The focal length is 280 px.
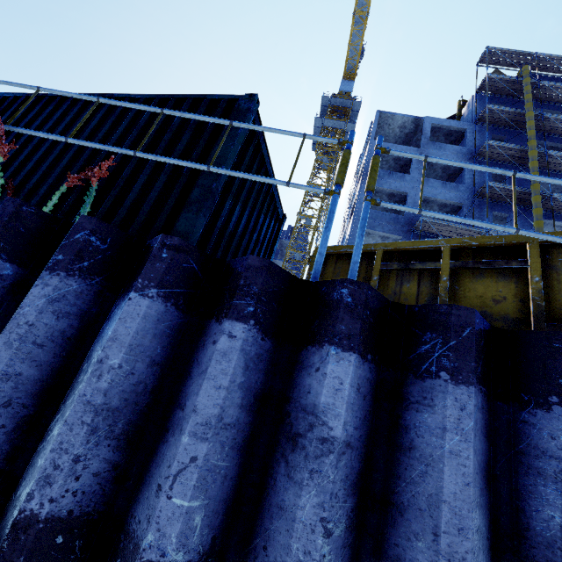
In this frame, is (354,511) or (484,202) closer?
(354,511)

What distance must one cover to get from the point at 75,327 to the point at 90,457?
63 cm

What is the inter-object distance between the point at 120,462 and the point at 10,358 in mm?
694

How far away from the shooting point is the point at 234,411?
3.97 ft

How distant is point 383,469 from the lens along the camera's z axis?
119cm

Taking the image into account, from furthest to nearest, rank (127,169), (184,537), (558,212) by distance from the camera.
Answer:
(558,212), (127,169), (184,537)

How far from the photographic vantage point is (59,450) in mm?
1125

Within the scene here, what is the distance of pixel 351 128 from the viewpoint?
3841 cm

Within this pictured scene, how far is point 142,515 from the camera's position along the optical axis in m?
1.08

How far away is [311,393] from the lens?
1218 mm

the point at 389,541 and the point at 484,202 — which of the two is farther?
the point at 484,202

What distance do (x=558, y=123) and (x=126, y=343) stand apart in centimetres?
3167

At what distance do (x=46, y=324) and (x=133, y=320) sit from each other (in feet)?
1.48

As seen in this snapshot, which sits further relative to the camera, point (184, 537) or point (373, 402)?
point (373, 402)

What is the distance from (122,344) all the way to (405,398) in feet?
4.29

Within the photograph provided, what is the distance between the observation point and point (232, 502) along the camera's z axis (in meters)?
1.15

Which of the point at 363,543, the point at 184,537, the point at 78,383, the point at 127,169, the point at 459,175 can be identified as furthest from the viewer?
the point at 459,175

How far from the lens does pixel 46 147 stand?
3.73 metres

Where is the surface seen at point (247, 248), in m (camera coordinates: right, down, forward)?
(-0.51, -0.49, 4.21)

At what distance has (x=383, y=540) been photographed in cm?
109

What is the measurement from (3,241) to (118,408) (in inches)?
46.8

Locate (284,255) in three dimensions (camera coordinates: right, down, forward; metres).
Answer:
(0.58, -4.89, 53.00)

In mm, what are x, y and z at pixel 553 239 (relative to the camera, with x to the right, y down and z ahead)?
(1750, -268, 1804)
